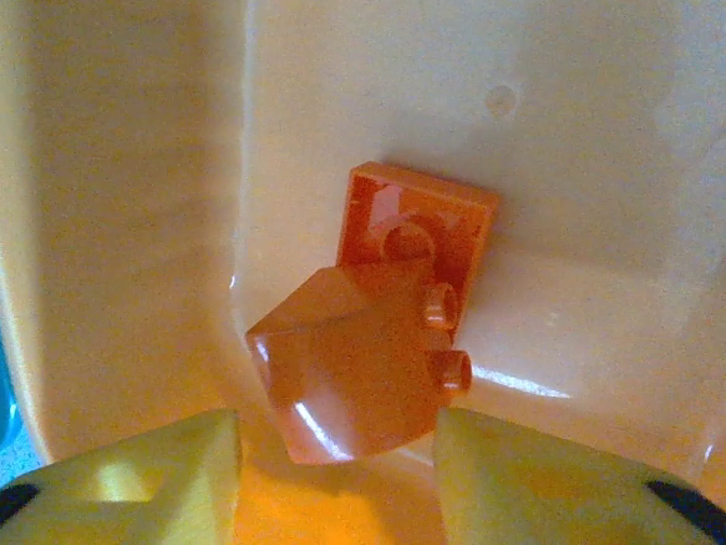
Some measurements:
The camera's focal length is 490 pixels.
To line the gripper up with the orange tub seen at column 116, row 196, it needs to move 5.0 cm left.
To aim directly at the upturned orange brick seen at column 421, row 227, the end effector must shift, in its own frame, up.
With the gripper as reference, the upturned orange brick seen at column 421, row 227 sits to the right.
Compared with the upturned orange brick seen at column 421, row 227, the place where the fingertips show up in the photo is lower.
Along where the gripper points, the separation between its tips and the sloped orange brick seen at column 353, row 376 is 0.6 cm.
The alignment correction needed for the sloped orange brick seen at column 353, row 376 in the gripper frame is 0.3 cm right and 0.9 cm up.
